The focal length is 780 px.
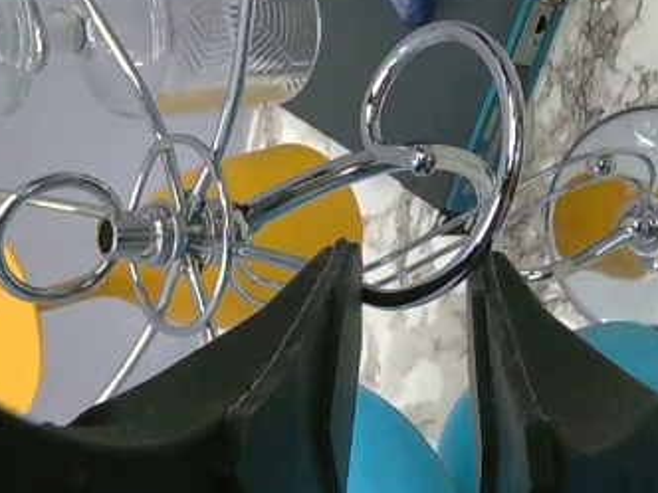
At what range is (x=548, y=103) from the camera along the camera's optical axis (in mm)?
497

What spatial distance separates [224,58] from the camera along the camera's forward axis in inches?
11.53

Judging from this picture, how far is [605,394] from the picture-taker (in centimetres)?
7.7

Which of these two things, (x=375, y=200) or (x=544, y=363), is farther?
(x=375, y=200)

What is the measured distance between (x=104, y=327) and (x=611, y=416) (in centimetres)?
71.3

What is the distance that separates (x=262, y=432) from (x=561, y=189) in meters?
0.44

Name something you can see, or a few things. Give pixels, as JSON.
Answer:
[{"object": "rack", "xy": [425, 161]}]

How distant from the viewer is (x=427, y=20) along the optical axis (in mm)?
514

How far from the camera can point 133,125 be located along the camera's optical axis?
0.68 meters

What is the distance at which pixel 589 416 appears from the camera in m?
0.07

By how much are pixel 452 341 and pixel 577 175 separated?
6.28 inches

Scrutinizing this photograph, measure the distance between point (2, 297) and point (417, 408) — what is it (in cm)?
37.0

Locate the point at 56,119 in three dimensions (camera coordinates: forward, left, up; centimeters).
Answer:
(63.6, 21.0, 10.0)

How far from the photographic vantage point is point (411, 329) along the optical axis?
0.59 metres

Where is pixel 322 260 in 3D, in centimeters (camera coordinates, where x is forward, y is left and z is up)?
(13.7, 0.1, -0.2)

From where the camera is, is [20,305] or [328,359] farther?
[20,305]

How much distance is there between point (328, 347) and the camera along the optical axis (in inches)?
4.36

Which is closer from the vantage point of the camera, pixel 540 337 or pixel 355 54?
pixel 540 337
